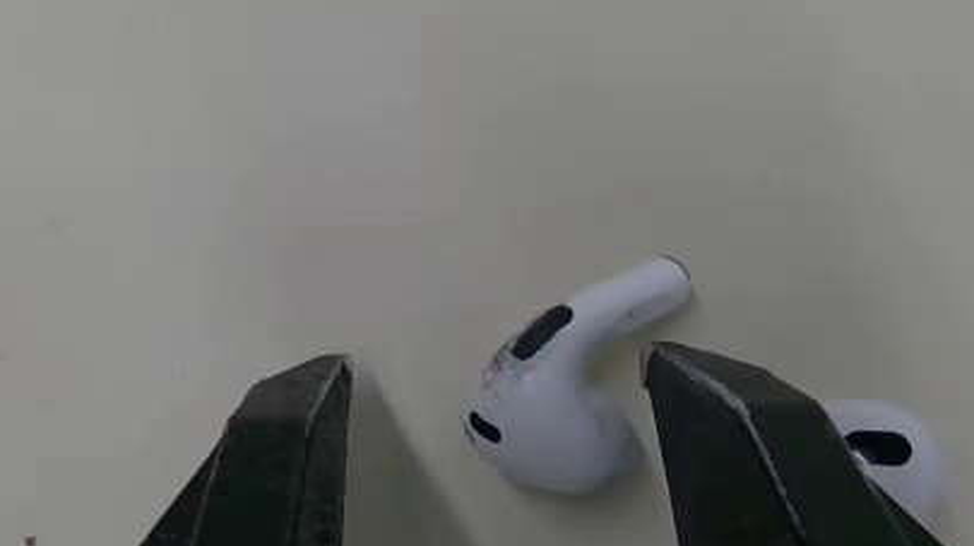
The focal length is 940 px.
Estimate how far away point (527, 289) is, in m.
0.114
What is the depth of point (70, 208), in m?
0.117
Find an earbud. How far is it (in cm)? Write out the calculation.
Location: (556, 434)
Endpoints: (536, 486), (602, 282)
Span in the image = sqrt((602 - 536)**2 + (486 - 282)**2) = 214 px
Physical span ~ 2.5 cm
Distance from the camera = focal length * physical span / span in the image = 940 * 2.5 / 214 = 11.0 cm
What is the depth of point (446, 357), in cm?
11.2
